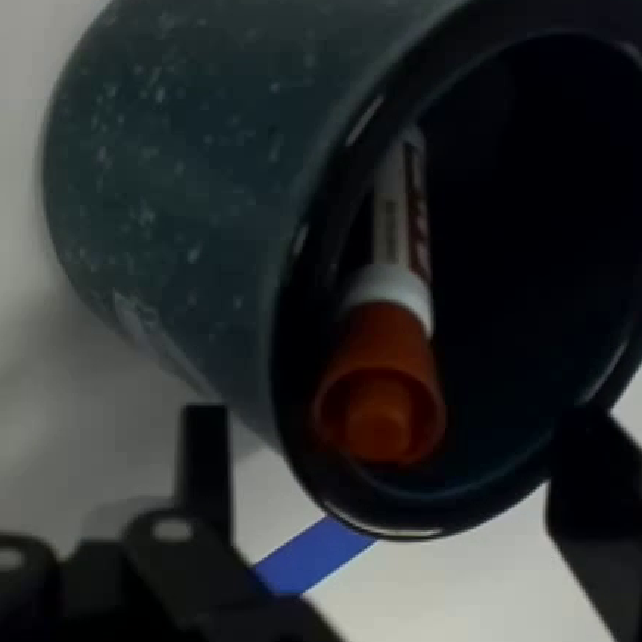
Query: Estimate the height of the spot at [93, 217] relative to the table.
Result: ~2.4cm.
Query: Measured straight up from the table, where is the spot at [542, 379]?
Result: ~8.0cm.
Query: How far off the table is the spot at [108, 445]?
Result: ~0.0cm.
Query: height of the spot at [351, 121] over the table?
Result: ~8.3cm.
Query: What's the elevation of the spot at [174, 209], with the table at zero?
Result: ~5.1cm.
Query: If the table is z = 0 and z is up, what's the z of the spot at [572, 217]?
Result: ~7.0cm.
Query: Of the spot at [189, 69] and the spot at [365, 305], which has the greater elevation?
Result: The spot at [365, 305].
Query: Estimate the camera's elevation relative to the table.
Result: ~20.2cm.
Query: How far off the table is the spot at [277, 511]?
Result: ~0.0cm.
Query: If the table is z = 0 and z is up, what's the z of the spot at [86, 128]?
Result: ~1.5cm.
